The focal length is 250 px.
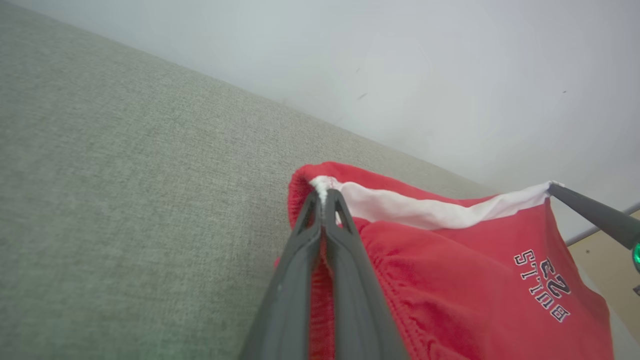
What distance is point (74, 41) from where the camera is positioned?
163mm

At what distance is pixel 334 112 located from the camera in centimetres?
46.7

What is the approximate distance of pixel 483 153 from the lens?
57.4cm

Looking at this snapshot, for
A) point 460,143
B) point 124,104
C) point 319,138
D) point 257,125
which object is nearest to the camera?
point 124,104

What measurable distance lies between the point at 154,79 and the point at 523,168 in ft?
2.620

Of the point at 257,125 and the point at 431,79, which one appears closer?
the point at 257,125

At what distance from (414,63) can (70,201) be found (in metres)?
0.476

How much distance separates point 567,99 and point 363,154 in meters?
0.544

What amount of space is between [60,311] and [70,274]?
13 mm

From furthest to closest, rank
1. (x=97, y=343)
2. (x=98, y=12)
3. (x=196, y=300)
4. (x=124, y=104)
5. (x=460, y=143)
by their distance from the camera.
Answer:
(x=460, y=143) → (x=98, y=12) → (x=124, y=104) → (x=196, y=300) → (x=97, y=343)

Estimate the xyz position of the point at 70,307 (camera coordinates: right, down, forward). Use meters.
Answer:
(-0.087, 0.041, 0.078)

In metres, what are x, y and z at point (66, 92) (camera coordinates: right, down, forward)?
(-0.146, -0.057, 0.130)

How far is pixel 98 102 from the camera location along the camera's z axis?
13.8 centimetres

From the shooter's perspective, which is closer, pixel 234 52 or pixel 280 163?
pixel 280 163

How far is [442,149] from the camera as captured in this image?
0.555m

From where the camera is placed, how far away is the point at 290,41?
14.78 inches

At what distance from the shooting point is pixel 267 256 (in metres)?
0.128

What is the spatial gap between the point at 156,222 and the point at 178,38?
37.1cm

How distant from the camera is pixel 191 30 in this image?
1.144ft

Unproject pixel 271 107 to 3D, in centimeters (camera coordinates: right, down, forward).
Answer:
(-4.9, -8.5, 24.7)

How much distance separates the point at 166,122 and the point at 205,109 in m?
0.037

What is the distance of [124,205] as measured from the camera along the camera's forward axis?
0.108m

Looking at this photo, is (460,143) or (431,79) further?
(460,143)
